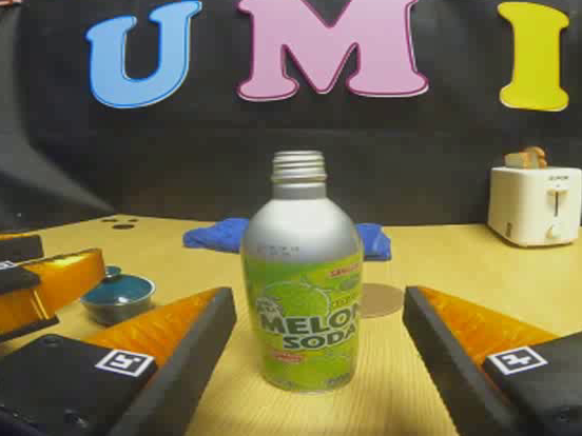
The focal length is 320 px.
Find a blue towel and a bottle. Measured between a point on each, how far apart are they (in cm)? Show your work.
Blue towel: at (219, 237), depth ≈ 51.4 cm
Bottle: at (299, 242), depth ≈ 15.1 cm
Offset in the image plane ≈ 16.8 cm
Depth offset = 51.4 − 15.1 = 36.3 cm
Total distance = √(offset in the image plane² + depth offset²) = √(16.8² + 36.3²) = 40.0 cm
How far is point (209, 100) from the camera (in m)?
0.598
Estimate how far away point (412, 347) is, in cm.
22.5
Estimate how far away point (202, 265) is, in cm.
43.0
